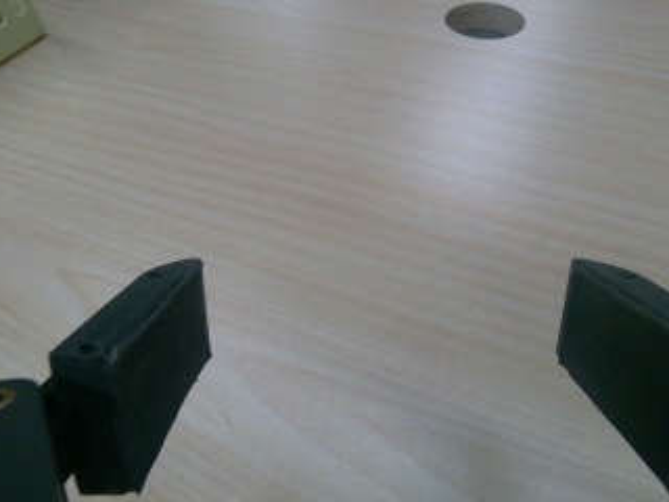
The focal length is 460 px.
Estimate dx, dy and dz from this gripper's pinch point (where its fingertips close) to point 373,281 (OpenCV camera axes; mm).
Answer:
(4, 5, 58)

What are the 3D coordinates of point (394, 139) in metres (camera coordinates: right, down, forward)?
(0.029, -0.054, 0.220)

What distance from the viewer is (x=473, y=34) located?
0.968 ft

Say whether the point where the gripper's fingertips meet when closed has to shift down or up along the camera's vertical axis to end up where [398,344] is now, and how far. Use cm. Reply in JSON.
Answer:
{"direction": "down", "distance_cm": 2.5}

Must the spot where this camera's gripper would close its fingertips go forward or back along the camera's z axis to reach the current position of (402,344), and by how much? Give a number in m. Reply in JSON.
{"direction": "forward", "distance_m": 0.041}

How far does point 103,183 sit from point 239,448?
0.470ft

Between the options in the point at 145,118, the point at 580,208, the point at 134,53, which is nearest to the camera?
the point at 580,208

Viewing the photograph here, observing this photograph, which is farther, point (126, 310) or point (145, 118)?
point (145, 118)

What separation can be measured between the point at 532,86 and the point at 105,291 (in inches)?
8.99

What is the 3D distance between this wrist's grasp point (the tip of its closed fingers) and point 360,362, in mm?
49

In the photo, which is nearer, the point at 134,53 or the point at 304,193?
the point at 304,193

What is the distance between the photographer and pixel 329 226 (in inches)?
7.39

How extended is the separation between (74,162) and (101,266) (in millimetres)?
73

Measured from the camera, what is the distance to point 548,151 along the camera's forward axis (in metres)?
0.208

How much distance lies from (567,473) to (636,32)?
268 mm

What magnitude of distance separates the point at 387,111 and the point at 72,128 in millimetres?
166

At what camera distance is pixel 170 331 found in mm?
65

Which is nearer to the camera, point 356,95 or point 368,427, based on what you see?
point 368,427

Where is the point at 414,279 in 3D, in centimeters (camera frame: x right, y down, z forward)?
(3.0, 1.0, 16.9)

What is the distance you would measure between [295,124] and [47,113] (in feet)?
0.459

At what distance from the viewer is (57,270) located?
7.18 inches

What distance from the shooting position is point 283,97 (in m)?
0.247

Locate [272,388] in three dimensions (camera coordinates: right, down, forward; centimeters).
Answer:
(-2.0, 4.4, 14.7)

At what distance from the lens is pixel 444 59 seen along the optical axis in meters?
0.261

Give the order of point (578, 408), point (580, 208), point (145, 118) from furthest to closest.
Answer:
point (145, 118)
point (580, 208)
point (578, 408)

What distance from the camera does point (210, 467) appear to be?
0.438 feet

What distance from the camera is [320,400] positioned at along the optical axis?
144 mm
